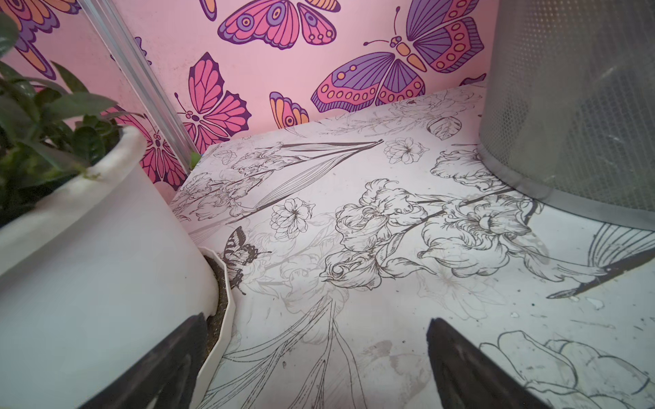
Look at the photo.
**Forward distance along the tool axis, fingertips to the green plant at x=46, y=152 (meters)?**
0.022m

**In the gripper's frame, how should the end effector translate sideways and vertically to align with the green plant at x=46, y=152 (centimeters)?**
Left by 10.1cm / up by 6.4cm

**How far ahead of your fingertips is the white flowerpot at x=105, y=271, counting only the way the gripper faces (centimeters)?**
2.5cm

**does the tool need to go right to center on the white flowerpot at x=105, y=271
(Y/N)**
N

